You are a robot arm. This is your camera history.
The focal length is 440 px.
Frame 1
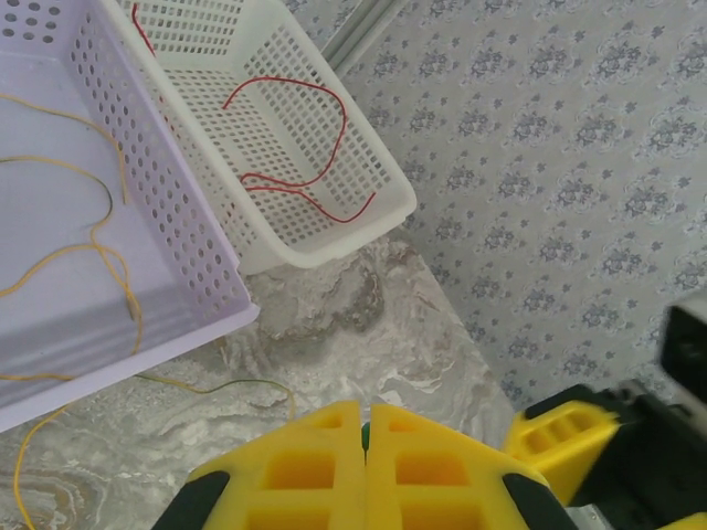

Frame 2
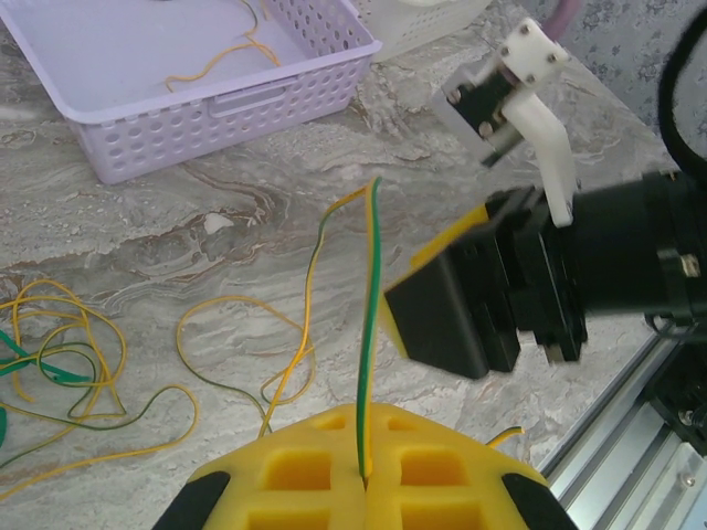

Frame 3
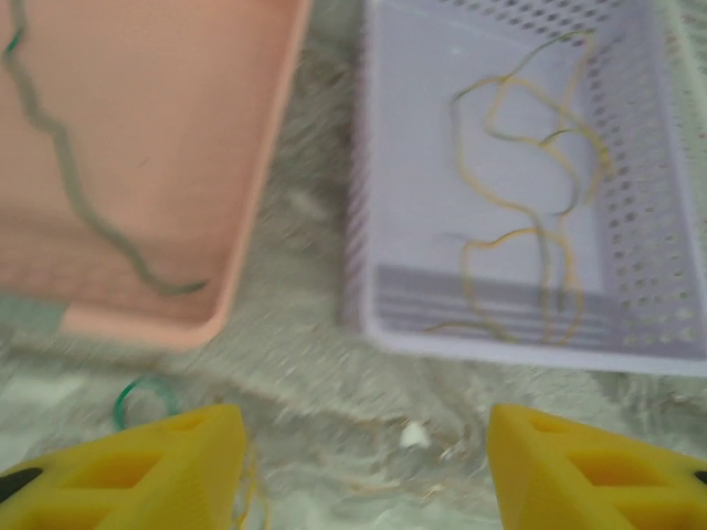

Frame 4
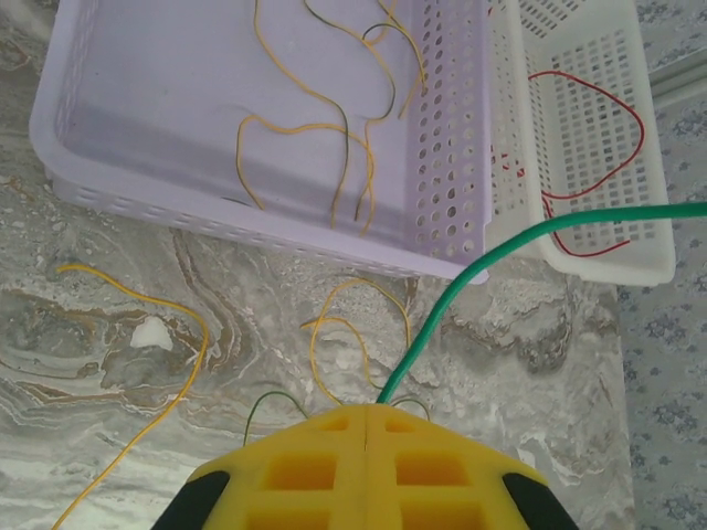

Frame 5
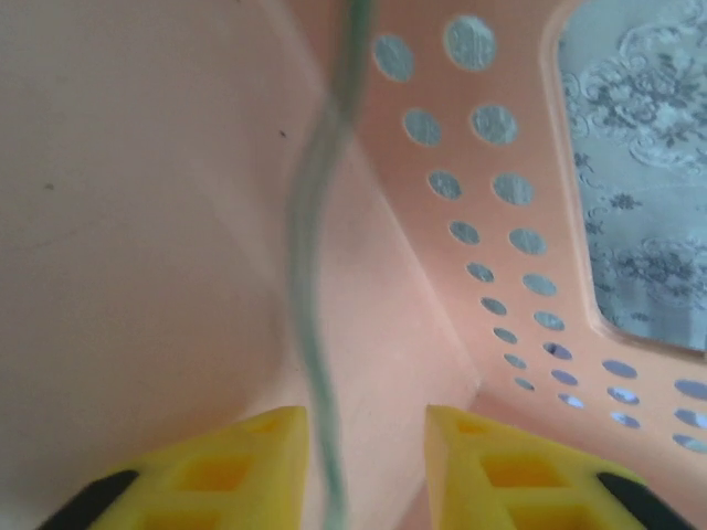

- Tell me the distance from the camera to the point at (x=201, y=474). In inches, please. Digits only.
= 2.8
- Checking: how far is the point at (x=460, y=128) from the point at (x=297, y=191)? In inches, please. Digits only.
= 1.4
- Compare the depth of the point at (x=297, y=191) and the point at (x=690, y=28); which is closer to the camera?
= point at (x=297, y=191)
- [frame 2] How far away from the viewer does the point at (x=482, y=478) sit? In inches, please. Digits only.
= 2.4
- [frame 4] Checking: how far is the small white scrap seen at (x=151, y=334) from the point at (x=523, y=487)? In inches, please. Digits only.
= 8.7
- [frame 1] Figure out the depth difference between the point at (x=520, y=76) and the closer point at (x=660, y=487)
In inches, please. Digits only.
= 16.9
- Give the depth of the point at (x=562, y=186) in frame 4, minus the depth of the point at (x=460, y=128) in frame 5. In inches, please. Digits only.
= 17.2
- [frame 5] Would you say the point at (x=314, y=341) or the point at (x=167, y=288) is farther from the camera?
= point at (x=314, y=341)
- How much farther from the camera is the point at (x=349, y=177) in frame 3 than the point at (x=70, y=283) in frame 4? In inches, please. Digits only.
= 4.7
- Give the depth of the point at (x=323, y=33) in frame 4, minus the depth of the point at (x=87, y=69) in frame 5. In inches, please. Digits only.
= 10.8
